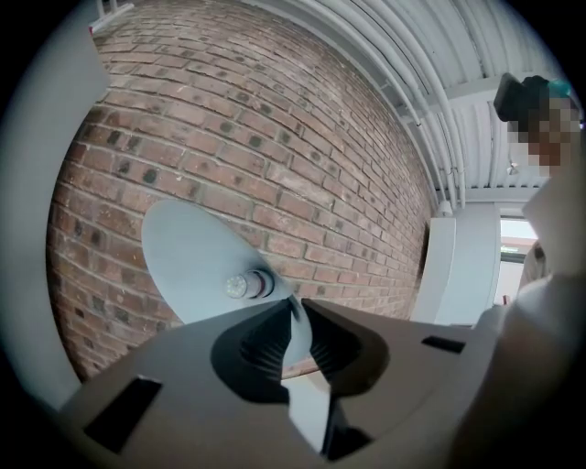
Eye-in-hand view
(1) Estimate the true distance between the spot at pixel (320, 252) and the spot at pixel (352, 114).
Solution: 64 centimeters
(2) Estimate the true distance between the spot at pixel (416, 242) and the spot at pixel (420, 277).
Solution: 62 centimeters
(3) Estimate the true distance between the spot at pixel (368, 147) and the spot at pixel (296, 223).
Solution: 54 centimeters
(4) Which one is closer up, the spot at pixel (416, 242) or the spot at pixel (420, 277)?
Solution: the spot at pixel (416, 242)
(5) How far from the camera would you say the spot at pixel (320, 252) is?
Solution: 43 centimeters
(6) Between the spot at pixel (352, 114) and the spot at pixel (296, 223), which is further from where the shot was taken?
Solution: the spot at pixel (352, 114)
(7) What is the distance between the camera and the spot at pixel (368, 147)?
Solution: 55 centimeters
